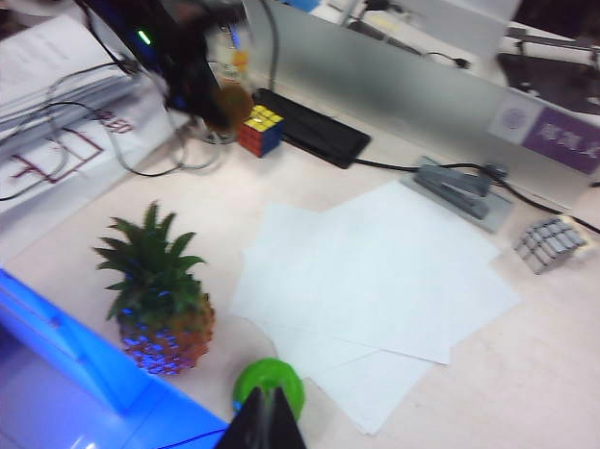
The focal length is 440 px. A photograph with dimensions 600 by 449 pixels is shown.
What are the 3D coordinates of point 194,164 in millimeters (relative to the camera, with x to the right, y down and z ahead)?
(-182, -102, 755)

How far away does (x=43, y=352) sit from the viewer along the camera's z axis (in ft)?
3.783

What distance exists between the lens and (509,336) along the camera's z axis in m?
0.600

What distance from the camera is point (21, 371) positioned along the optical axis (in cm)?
125.6

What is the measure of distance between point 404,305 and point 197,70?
0.406 meters

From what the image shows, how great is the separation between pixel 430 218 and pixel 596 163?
267 mm

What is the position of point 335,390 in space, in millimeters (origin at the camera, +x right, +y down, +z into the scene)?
(43, 202, 532)

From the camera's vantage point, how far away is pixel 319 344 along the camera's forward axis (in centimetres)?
56.8

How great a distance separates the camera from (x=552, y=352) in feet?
1.940

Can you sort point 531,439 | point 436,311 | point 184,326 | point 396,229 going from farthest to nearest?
point 396,229
point 436,311
point 531,439
point 184,326

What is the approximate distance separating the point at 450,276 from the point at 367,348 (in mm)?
182

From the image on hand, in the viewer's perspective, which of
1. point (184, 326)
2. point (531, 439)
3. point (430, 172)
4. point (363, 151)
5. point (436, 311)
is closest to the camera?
point (184, 326)

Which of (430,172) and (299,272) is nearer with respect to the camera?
(299,272)

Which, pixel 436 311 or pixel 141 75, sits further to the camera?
pixel 141 75

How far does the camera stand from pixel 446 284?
25.39 inches

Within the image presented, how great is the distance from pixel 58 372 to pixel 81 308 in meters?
0.858

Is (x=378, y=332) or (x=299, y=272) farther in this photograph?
(x=299, y=272)

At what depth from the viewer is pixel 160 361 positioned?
480 mm

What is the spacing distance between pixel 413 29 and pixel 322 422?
0.741 m

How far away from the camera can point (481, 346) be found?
0.587 m

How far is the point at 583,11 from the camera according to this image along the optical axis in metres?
1.433

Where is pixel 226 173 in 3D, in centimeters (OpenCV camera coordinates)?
(-12.5, -8.7, 75.2)

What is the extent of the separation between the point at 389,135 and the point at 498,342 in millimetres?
440
